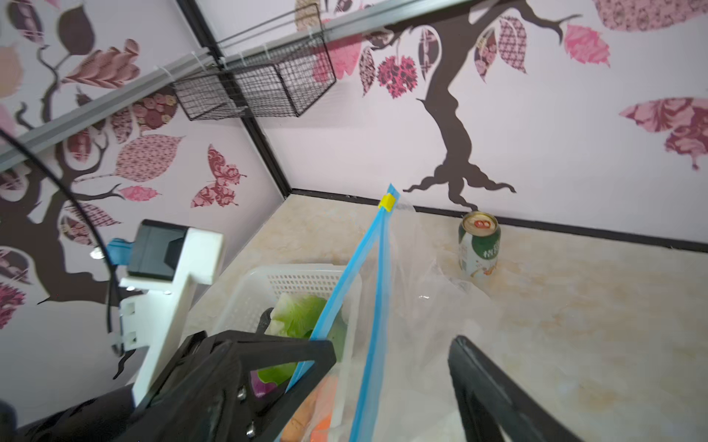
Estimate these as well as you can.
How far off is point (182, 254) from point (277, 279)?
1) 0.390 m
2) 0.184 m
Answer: 1
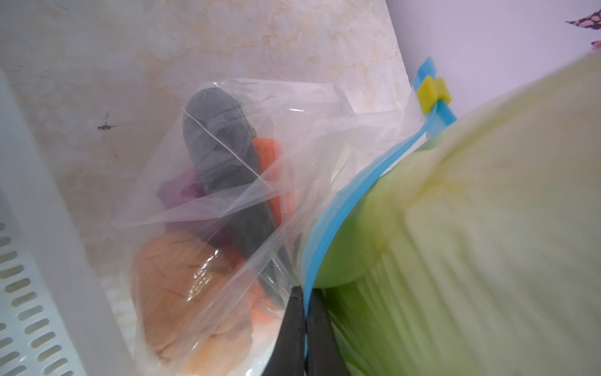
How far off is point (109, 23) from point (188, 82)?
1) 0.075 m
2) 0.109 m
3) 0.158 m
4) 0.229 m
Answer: 1
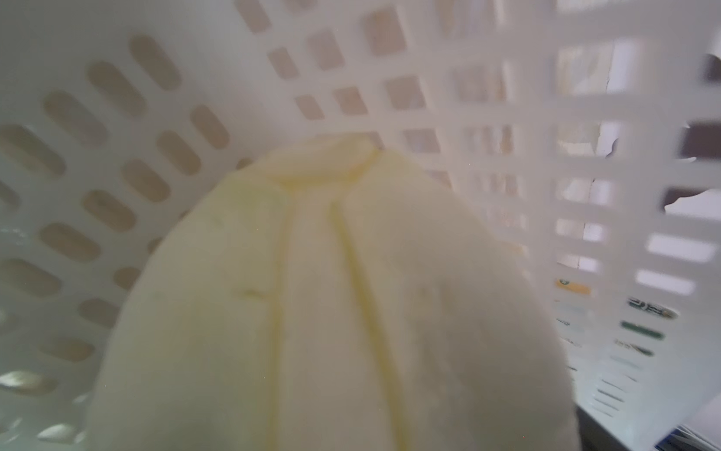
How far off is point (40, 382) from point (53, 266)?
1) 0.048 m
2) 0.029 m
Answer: 2
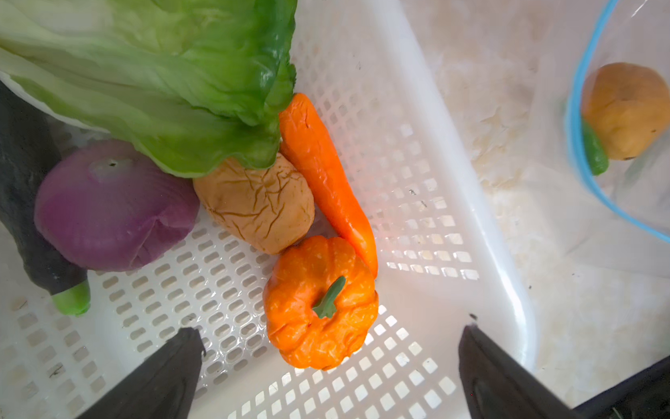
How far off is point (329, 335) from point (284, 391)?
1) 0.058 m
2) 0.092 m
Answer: 1
